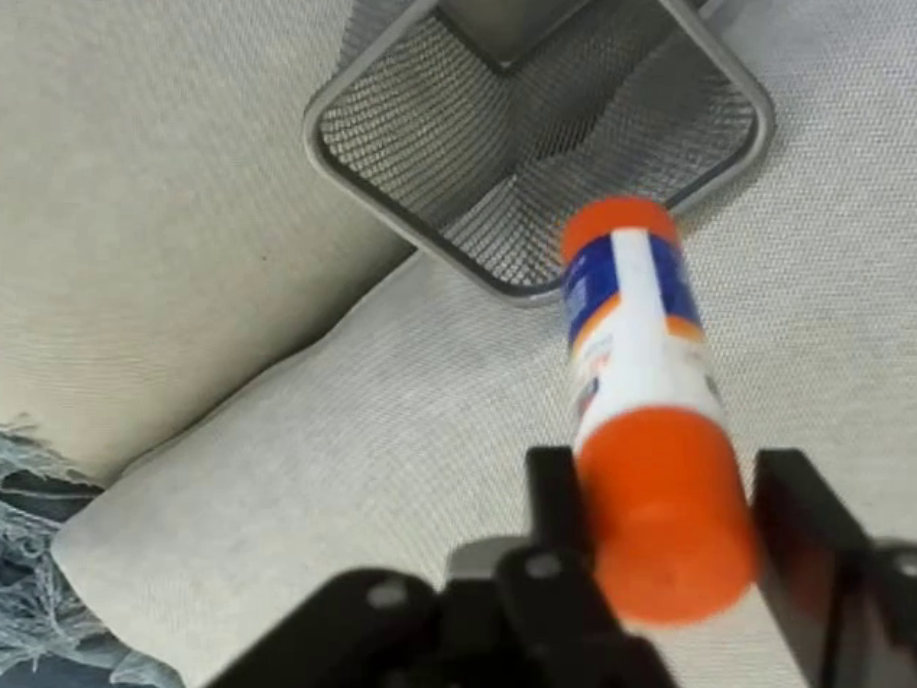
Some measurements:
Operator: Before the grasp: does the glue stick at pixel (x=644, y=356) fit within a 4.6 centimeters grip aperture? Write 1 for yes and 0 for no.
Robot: 1
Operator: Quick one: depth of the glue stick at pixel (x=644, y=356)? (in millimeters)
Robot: 187 millimeters
